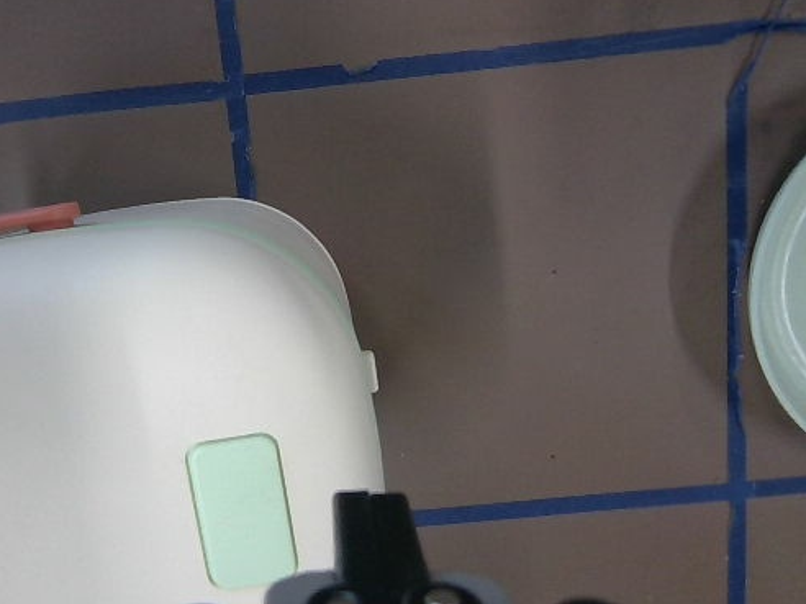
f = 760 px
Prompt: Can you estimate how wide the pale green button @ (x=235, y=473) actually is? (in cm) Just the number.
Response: 2.5

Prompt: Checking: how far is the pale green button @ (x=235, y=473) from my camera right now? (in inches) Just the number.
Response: 8.2

